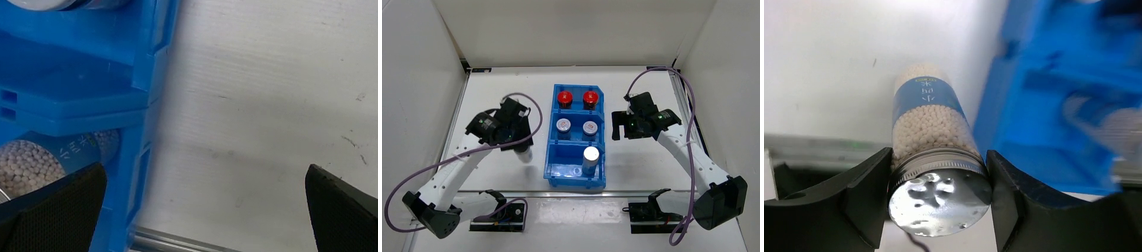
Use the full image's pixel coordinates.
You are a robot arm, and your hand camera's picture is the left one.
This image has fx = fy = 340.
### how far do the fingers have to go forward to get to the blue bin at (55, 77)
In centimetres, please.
8.9 centimetres

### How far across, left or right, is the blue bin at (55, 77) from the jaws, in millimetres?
Left: 104 millimetres

